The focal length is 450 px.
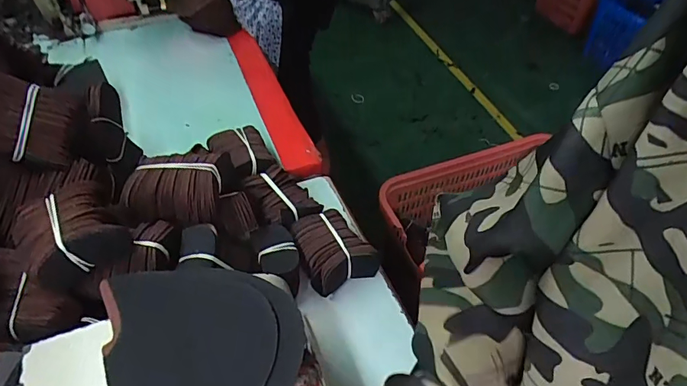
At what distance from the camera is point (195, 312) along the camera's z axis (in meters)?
0.380

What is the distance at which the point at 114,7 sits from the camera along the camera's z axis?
0.911m

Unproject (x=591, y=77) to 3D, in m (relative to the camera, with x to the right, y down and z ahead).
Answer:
(1.251, -0.582, 2.288)

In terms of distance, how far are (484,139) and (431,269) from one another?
1.790 metres

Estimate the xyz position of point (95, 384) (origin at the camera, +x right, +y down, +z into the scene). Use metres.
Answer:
(-0.190, 0.146, 0.348)

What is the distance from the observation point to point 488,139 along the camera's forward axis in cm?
202.7

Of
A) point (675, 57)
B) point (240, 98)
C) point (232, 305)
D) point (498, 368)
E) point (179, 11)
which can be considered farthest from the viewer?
point (179, 11)

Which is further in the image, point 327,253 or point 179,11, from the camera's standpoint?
point 179,11

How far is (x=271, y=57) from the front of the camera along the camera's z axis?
966mm

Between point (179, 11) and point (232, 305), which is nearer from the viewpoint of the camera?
point (232, 305)

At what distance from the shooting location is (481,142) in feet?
6.698

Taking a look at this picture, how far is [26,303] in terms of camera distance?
427 millimetres

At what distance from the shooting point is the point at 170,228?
475mm

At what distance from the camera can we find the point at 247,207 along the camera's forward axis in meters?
0.537

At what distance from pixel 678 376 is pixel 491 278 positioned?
4.14 inches

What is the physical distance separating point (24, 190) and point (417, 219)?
44.57 inches

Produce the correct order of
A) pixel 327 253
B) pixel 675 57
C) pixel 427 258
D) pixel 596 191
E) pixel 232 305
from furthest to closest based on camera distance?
pixel 327 253, pixel 232 305, pixel 427 258, pixel 596 191, pixel 675 57

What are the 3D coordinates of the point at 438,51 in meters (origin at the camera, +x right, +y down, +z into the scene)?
(0.491, -0.732, 2.347)

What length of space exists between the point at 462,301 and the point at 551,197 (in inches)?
3.87

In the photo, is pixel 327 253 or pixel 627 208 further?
pixel 327 253

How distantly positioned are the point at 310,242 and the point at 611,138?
0.388 metres

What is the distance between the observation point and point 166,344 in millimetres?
363

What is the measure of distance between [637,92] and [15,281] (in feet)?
1.709
